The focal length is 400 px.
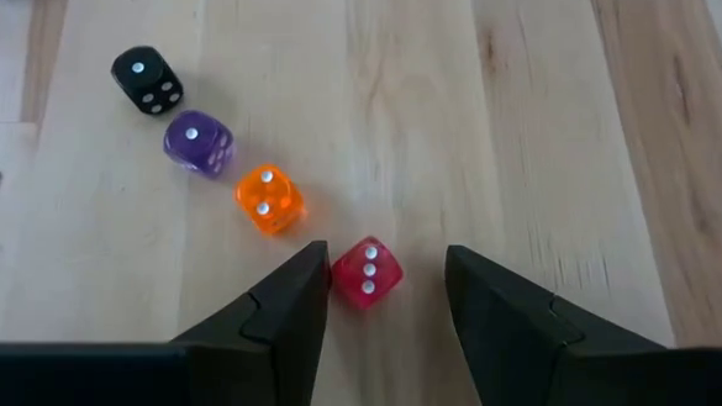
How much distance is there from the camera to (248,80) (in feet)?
0.344

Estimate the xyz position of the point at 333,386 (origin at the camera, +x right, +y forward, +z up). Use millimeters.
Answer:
(-6, 90, -41)

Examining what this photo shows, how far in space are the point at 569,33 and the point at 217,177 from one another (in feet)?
0.350

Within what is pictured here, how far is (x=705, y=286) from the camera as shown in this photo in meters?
0.102

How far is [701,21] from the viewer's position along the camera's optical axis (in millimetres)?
121

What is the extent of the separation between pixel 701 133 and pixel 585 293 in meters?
0.059

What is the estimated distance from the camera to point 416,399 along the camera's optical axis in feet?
0.298

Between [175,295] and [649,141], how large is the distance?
0.424 feet

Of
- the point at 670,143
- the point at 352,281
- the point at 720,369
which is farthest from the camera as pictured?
the point at 670,143

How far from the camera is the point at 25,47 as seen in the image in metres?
0.101

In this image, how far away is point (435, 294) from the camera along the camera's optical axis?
96mm

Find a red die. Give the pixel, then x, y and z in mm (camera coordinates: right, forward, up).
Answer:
(365, 270), at (1, 89, -15)

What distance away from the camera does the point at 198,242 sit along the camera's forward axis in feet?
0.311

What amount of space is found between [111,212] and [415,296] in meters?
0.076

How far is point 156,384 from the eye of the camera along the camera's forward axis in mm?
35

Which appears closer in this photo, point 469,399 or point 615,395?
point 615,395

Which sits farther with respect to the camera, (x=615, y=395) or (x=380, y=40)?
(x=380, y=40)

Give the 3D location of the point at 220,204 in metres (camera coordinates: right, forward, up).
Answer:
(-0.035, 0.097, 0.000)
